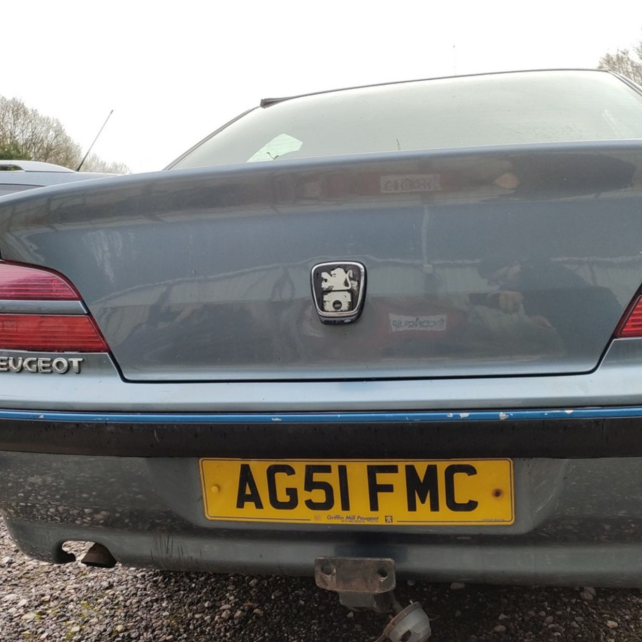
[INFO] the rear windscreen at (439, 118) camera distance: 2.19 m.
[INFO] dist the yellow number plate at (360, 491) to the spot at pixel (200, 323): 0.42 m.
[INFO] the yellow number plate depth estimate: 1.62 m.
[INFO] camera depth of the spot at pixel (398, 256): 1.60 m.
[INFO] depth to the spot at pixel (641, 521): 1.56 m.
[INFO] lens-to-spot at pixel (200, 323) distance: 1.68 m.
